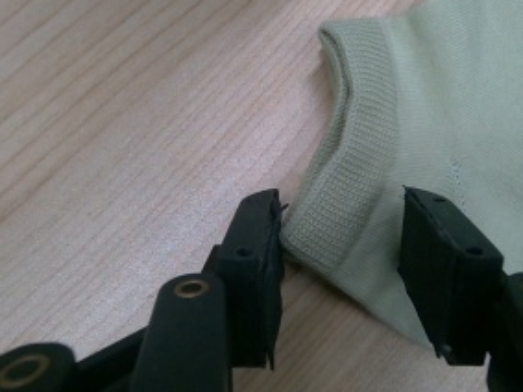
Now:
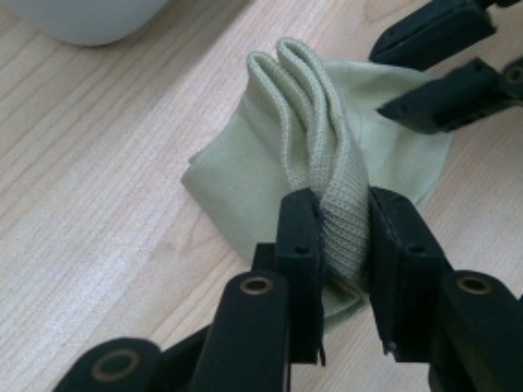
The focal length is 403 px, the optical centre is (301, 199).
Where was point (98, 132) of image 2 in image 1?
[221, 22]
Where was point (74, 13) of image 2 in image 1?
out of view
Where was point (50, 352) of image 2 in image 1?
[131, 304]
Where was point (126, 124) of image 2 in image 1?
[257, 17]
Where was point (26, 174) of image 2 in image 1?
[126, 67]
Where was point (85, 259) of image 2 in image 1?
[189, 184]
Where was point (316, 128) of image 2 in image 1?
moved
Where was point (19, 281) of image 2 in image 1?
[101, 204]
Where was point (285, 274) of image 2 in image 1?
on the gripper
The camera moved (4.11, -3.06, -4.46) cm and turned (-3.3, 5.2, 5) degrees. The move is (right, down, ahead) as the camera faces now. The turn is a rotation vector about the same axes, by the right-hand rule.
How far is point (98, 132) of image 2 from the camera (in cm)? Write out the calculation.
Same point in image 1: (221, 22)
Lens distortion: small
Corrected for the turn = (221, 22) rotated by (3.3, -5.2, -5) degrees = (162, -1)
Shift in y = -1 − 132 = -133 px
Pixels from centre = -1 − 199 = -200 px
Depth = (focal length × move down − pixels from centre × move ahead) ÷ shift = (403 × (-3.06) − (-200) × (-4.46)) ÷ (-133) = (-1233.18 − 892) ÷ (-133) = -2125.18 ÷ (-133) = 16.0 cm
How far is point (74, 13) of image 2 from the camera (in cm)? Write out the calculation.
Same point in image 1: out of view, so can't triangulate
Depth by eye ≈ 13.6 cm
